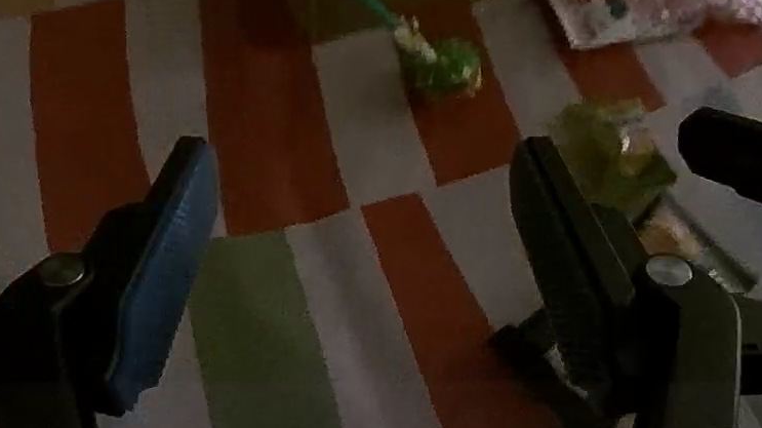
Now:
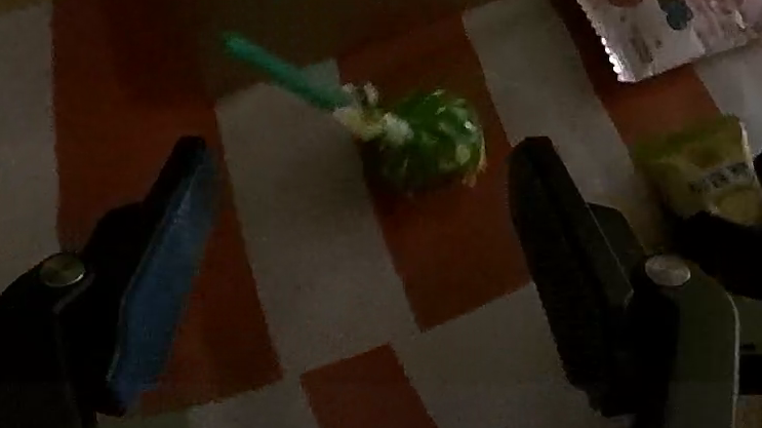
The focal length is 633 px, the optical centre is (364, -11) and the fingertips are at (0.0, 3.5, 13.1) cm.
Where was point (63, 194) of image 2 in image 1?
[208, 106]
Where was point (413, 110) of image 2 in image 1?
[438, 44]
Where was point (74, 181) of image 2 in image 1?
[216, 94]
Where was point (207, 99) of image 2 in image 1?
[307, 45]
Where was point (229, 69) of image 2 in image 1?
[320, 27]
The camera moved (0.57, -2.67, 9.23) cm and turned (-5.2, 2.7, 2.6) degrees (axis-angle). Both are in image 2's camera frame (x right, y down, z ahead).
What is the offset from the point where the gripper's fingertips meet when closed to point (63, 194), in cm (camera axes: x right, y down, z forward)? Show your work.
In image 1: (208, 106)
Lens distortion: too large to triangulate
Estimated depth: about 13.4 cm
Right of the camera: about -7.2 cm
Down from the camera: about 4.9 cm
Offset = (right, down, depth) - fingertips = (-7.2, 4.9, 13.4) - (0.0, 3.5, 13.1) = (-7.2, 1.4, 0.3) cm
Between the fingers? no
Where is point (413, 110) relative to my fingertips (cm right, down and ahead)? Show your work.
In image 1: (438, 44)
Lens distortion: small
With the camera's turn undone = (438, 44) rotated by (5.2, -2.7, -2.6) degrees = (409, -16)
Shift in y = -16 - 110 = -126 px
Pixels from centre = -16 - (-11) = -5 px
Depth = (focal length * move down - pixels from centre * move ahead) / shift = (633 * (-2.67) - (-5) * 9.23) / (-126) = (-1690.11 - (-46.15)) / (-126) = -1643.96 / (-126) = 13.0 cm
Right of the camera = (x - centre x) * depth / focal length = (413 - 364) * 13.0 / 633 = 1.0 cm
Down from the camera = (y - centre y) * depth / focal length = (110 - (-11)) * 13.0 / 633 = 2.5 cm
Offset = (right, down, depth) - fingertips = (1.0, 2.5, 13.0) - (0.0, 3.5, 13.1) = (1.0, -1.0, -0.1) cm
Between the fingers? yes
